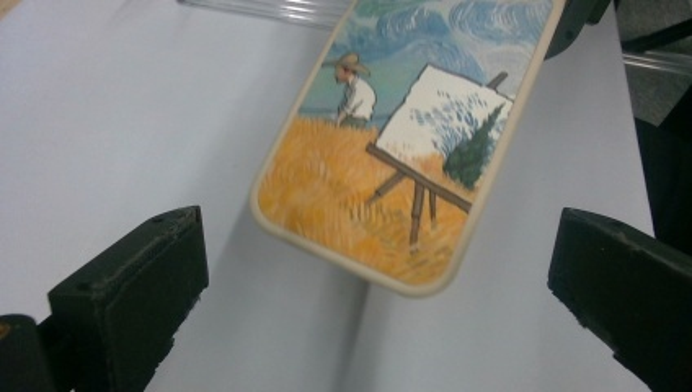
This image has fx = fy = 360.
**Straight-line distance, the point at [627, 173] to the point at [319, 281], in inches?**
9

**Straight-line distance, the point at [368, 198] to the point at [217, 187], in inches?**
5

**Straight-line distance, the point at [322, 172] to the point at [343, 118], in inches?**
1

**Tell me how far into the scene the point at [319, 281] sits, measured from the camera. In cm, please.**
20

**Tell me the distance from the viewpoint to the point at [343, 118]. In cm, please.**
13

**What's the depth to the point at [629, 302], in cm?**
6

